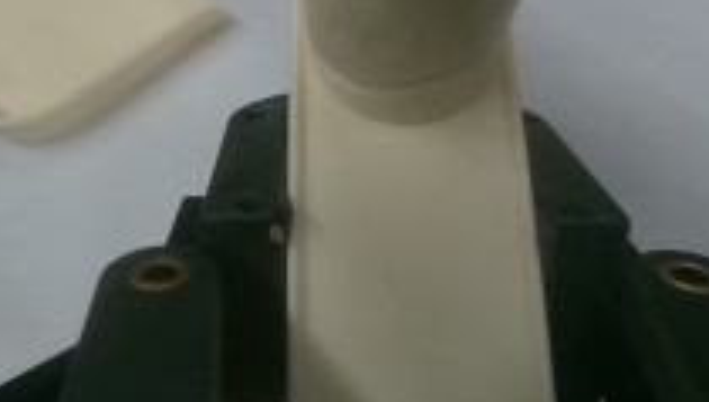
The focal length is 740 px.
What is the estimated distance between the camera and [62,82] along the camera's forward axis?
28.4 centimetres

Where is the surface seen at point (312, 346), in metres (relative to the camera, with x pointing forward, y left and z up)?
(0.076, 0.004, -0.014)

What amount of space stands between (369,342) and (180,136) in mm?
204

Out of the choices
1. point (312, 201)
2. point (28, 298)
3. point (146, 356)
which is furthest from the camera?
point (28, 298)

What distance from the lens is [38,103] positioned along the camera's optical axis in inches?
11.06

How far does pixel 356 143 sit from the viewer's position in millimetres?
85

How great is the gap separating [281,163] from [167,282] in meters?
0.022

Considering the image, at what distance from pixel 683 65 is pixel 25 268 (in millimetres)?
235

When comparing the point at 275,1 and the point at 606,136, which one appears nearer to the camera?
the point at 606,136

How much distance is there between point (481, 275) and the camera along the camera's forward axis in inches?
3.11

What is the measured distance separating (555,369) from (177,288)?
4.1cm

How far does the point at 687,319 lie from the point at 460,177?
0.089 feet

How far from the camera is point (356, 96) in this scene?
0.085m

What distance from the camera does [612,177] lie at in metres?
0.238

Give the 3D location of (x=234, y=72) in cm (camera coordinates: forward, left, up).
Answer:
(27.6, 4.6, 4.9)

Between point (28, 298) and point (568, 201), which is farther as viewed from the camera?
point (28, 298)

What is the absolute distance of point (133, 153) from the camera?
26.5cm

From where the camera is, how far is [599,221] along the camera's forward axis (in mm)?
81

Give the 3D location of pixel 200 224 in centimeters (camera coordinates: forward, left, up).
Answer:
(7.8, 1.6, -0.2)

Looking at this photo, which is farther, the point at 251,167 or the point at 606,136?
the point at 606,136

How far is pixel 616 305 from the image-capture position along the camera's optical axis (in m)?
0.078

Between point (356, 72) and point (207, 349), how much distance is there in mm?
35

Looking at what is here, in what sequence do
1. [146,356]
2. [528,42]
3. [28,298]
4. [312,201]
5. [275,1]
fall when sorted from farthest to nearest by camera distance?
[275,1] → [528,42] → [28,298] → [312,201] → [146,356]
